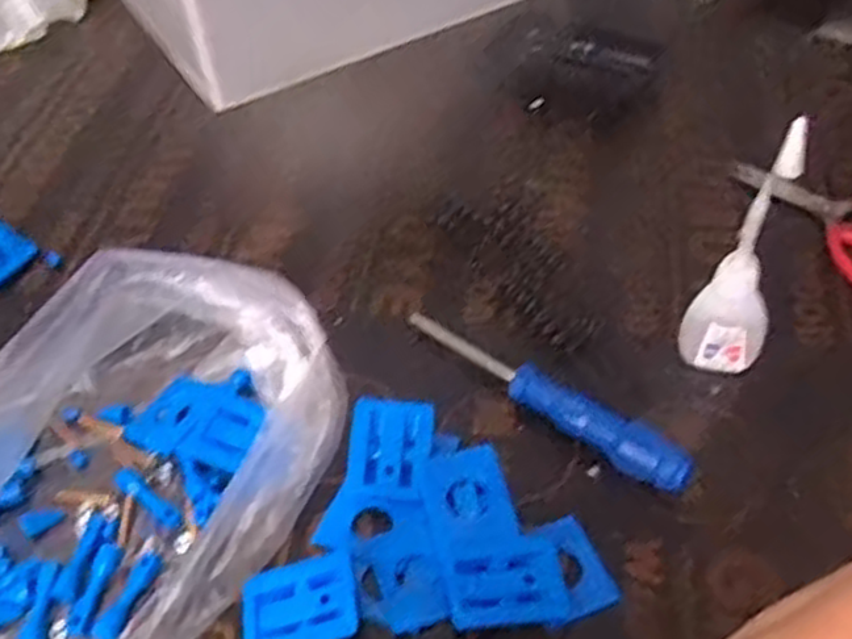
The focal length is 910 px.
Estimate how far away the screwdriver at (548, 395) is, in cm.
41.4
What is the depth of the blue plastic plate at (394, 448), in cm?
39.3
